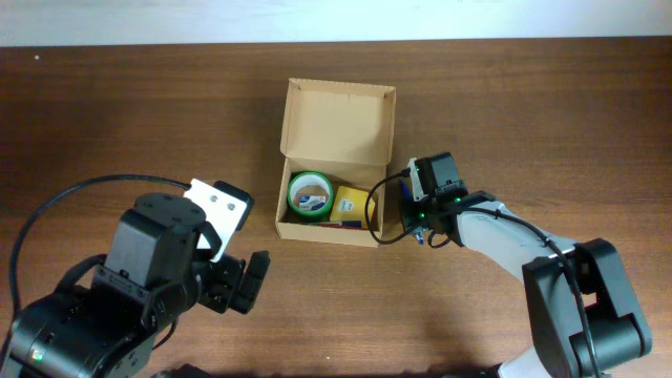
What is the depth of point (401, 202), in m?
0.85
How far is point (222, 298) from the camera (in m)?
0.50
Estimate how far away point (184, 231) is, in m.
0.39
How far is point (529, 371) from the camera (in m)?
0.59
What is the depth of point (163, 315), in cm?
40.7
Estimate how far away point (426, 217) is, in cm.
80.0
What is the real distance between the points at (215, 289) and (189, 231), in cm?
13.5
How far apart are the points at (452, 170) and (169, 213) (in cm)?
46.9
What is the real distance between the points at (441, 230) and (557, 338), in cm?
25.3
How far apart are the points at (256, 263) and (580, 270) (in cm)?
34.3
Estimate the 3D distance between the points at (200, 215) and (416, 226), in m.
0.52
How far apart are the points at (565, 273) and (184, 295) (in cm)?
38.5
